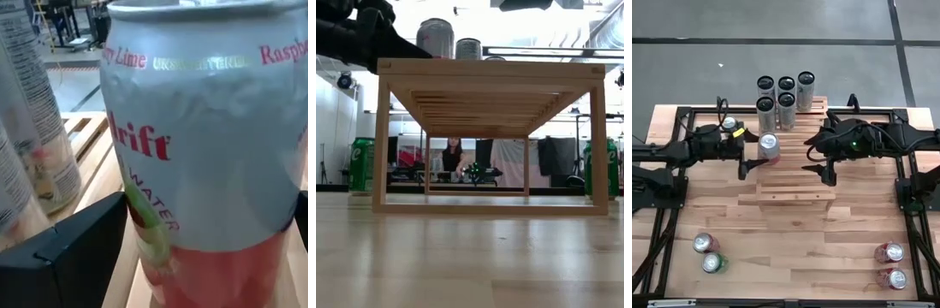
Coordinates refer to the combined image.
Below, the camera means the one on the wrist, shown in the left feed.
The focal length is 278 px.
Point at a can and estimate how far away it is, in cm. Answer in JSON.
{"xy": [203, 171], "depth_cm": 6.6}
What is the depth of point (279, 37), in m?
0.060
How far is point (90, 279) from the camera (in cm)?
7.6
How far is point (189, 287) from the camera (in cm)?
8.9
